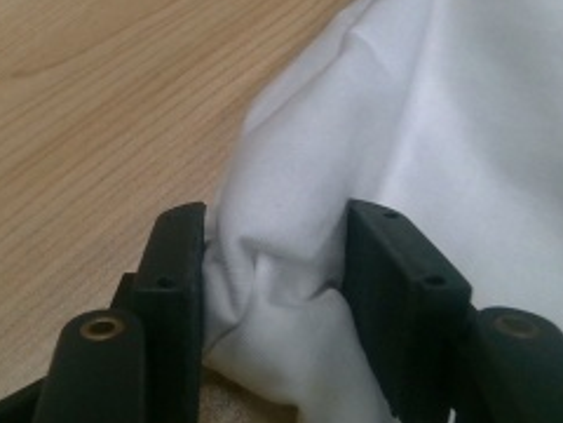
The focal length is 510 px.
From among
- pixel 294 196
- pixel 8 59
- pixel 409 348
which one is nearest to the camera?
pixel 409 348

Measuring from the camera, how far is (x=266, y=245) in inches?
3.74

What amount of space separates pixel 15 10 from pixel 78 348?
119 millimetres

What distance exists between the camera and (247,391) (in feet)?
0.293

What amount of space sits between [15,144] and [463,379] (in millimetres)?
111

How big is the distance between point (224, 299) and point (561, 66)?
111 millimetres

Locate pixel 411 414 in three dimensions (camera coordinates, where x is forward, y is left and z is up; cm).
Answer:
(7.8, -1.9, -3.0)

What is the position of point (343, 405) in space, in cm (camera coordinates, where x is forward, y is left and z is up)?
(8.6, -1.0, -3.2)

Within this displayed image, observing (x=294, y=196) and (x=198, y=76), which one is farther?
(x=198, y=76)

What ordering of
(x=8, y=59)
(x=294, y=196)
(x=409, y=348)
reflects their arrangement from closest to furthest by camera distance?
1. (x=409, y=348)
2. (x=294, y=196)
3. (x=8, y=59)

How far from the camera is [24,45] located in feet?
0.440

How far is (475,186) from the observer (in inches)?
4.69

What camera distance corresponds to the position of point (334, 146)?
0.107m

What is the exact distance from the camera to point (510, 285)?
0.105m

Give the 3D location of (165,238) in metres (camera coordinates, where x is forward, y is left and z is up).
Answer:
(0.085, 0.020, -0.005)

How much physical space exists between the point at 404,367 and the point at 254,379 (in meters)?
0.025

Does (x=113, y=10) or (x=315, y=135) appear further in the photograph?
(x=113, y=10)

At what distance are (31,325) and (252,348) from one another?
5.1cm

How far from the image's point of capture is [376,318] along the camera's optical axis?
0.085 m

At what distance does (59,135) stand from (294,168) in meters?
0.063

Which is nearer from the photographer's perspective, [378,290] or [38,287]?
[378,290]

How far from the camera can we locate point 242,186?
0.099m

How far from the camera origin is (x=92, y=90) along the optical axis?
5.14 inches
